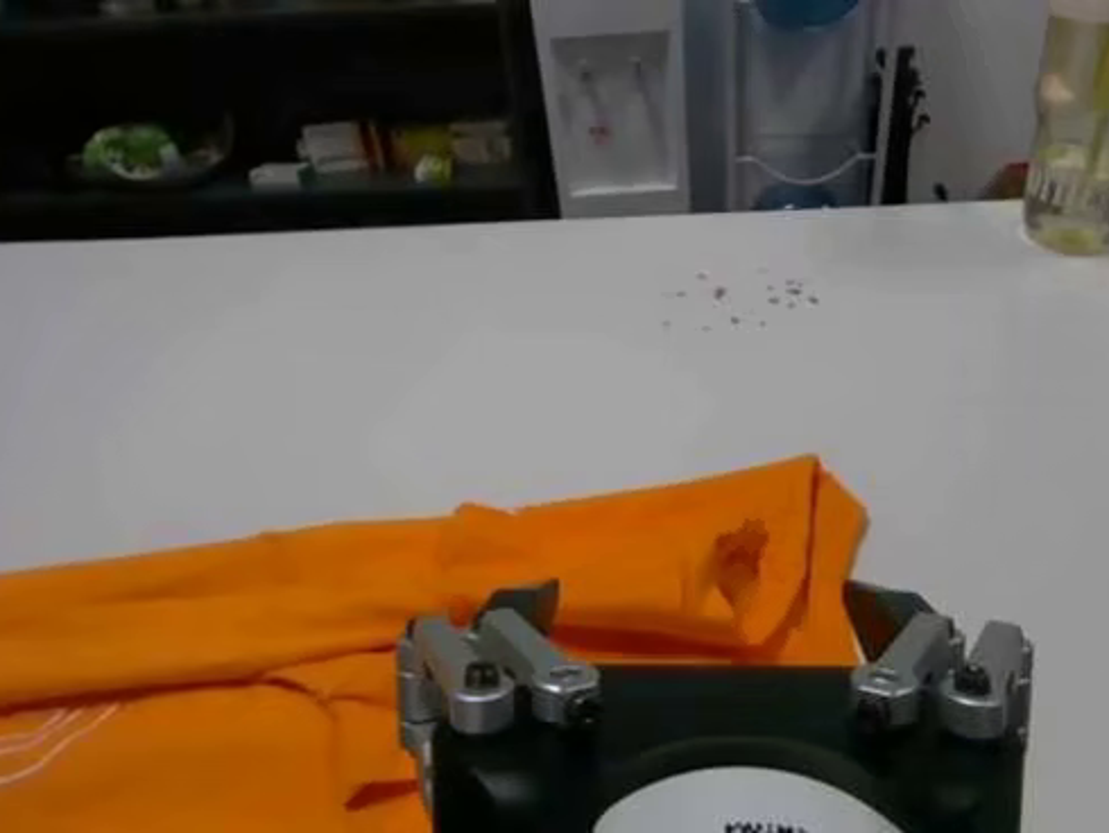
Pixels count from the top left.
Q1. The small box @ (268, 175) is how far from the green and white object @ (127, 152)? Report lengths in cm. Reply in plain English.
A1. The distance separating the green and white object @ (127, 152) and the small box @ (268, 175) is roughly 30.5 cm.

